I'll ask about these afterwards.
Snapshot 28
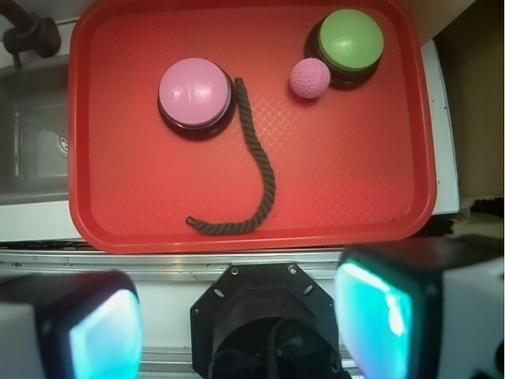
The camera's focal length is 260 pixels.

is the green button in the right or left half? right
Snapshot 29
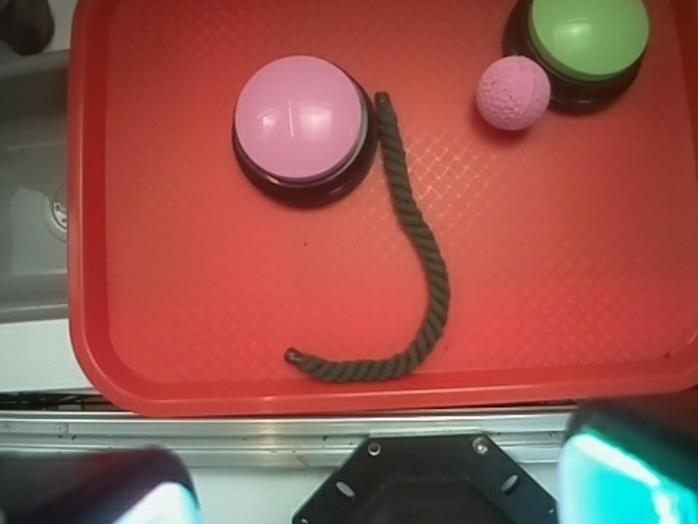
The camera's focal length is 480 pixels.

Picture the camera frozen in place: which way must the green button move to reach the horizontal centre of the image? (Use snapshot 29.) left
